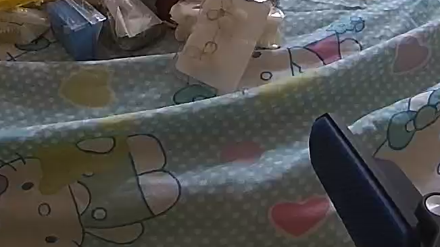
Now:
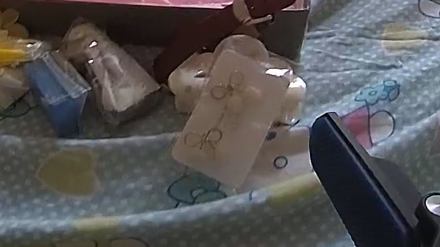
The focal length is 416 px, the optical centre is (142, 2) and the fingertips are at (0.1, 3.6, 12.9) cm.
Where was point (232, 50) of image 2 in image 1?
out of view
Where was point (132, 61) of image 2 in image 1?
[138, 1]
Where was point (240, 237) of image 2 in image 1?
[236, 131]
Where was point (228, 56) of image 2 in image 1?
out of view
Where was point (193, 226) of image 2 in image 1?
[197, 118]
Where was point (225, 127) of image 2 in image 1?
[220, 41]
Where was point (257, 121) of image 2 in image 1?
[245, 38]
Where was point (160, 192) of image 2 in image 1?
[167, 100]
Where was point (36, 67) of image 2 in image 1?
[58, 4]
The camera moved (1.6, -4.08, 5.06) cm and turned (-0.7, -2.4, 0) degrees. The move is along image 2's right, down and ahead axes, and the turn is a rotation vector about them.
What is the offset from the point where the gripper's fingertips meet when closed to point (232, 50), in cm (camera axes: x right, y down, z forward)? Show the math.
In image 1: out of view, so can't triangulate
Depth: about 21.4 cm
Right of the camera: about 4.8 cm
Down from the camera: about 2.5 cm
From the fingertips = (right, down, depth) - fingertips = (4.8, 2.5, 21.4) - (0.1, 3.6, 12.9) = (4.7, -1.1, 8.5) cm
Between the fingers? no
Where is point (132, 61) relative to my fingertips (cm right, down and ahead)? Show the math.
In image 1: (138, 1)
Lens distortion: small
Without the rotation = (138, 1) rotated by (0.7, 2.4, 0) degrees = (155, -4)
Disparity in y = -4 - 61 = -65 px
Pixels from centre = -4 - 2 = -6 px
Depth = (focal length * move down - pixels from centre * move ahead) / disparity = (416 * (-4.08) - (-6) * 5.06) / (-65) = (-1697.28 - (-30.36)) / (-65) = -1666.92 / (-65) = 25.6 cm
Right of the camera = (x - centre x) * depth / focal length = (132 - 142) * 25.6 / 416 = -0.6 cm
Down from the camera = (y - centre y) * depth / focal length = (61 - 2) * 25.6 / 416 = 3.6 cm
From the fingertips = (right, down, depth) - fingertips = (-0.6, 3.6, 25.6) - (0.1, 3.6, 12.9) = (-0.7, 0.0, 12.7) cm
Between the fingers? no
